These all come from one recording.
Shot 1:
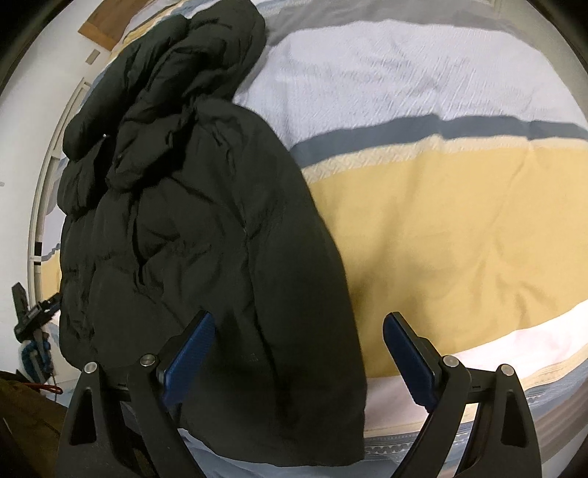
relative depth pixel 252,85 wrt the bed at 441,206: 6.1 cm
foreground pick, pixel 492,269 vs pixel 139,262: pixel 492,269
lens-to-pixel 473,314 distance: 12.4 cm
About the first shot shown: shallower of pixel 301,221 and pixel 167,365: pixel 167,365
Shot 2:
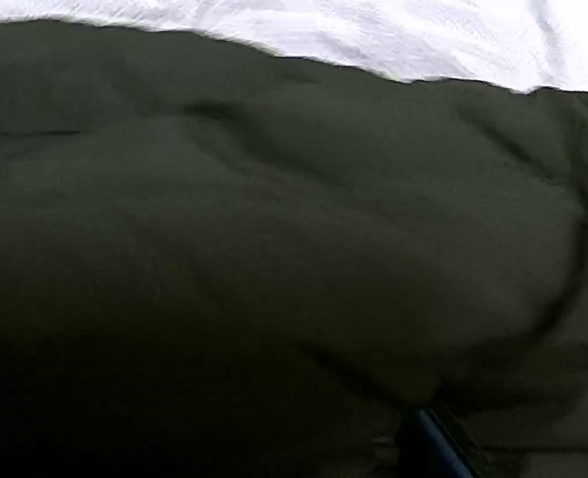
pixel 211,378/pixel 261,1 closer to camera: pixel 211,378
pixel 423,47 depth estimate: 24.8 cm
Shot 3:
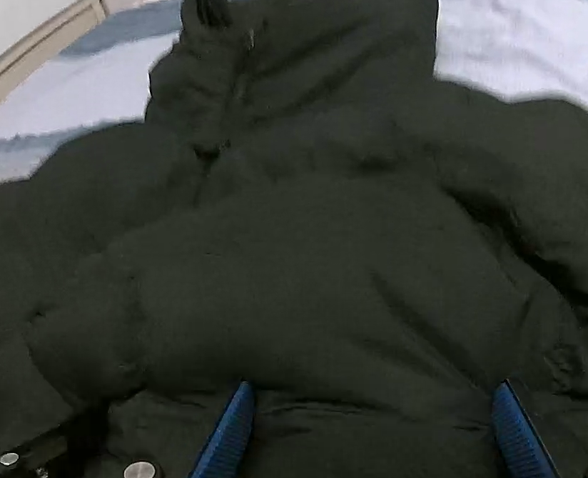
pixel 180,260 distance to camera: 13.7 cm
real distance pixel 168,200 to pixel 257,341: 18.5 cm
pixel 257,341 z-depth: 11.2 cm
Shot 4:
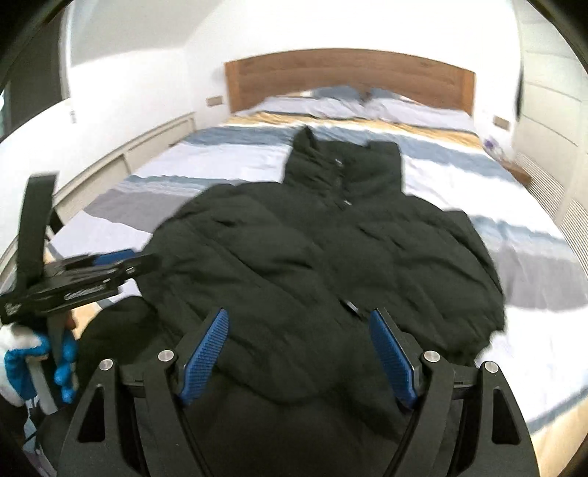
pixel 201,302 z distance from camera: 22.2 cm
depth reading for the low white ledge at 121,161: 118.0 cm
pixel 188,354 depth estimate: 7.1 cm
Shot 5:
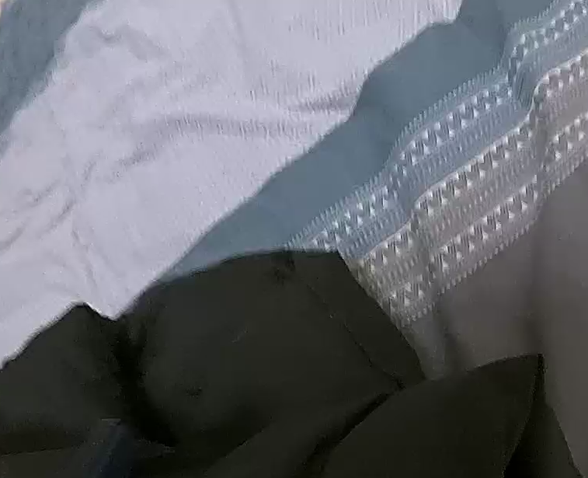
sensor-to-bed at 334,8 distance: 25.3 cm
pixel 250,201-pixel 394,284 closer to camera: pixel 394,284
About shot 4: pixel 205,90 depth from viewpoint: 150.3 cm
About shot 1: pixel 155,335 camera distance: 14.0 cm
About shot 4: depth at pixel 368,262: 22.4 cm
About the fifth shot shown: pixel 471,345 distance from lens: 18.0 cm
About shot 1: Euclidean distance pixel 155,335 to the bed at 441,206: 23.0 cm
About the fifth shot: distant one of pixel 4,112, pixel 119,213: pixel 4,112
